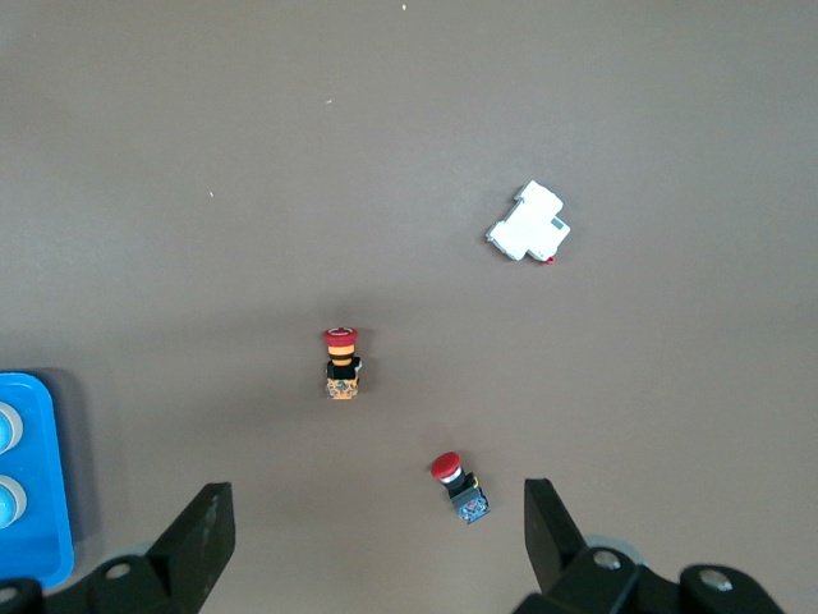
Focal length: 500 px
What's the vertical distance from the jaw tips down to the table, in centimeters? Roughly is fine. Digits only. 41
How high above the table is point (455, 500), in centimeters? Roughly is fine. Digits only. 3
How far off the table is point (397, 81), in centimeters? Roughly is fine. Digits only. 0
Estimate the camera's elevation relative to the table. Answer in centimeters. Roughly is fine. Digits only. 57
